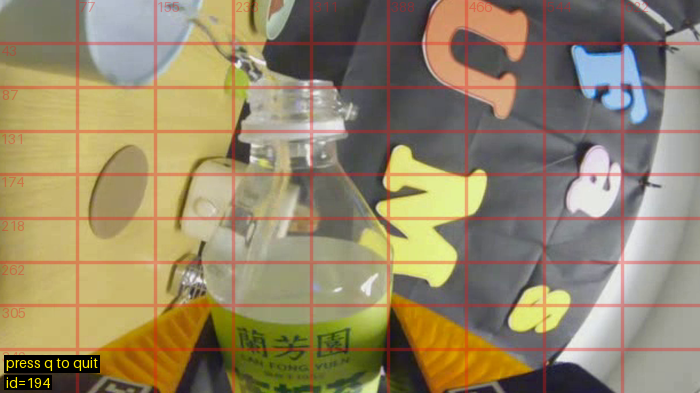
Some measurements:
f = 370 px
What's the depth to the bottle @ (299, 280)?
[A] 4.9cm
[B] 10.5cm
B

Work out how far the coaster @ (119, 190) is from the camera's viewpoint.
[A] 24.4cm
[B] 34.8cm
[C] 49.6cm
B

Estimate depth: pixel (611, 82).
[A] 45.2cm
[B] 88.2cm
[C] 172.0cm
B

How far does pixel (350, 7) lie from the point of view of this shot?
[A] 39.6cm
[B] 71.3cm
B

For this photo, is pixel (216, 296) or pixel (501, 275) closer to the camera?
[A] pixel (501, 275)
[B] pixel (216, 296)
B

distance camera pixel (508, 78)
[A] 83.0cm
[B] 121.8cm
A

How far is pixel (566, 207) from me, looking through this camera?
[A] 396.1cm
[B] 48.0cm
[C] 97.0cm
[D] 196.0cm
C

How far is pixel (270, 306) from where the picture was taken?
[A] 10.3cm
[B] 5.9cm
A

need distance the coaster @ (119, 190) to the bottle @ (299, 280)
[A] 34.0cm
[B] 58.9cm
A

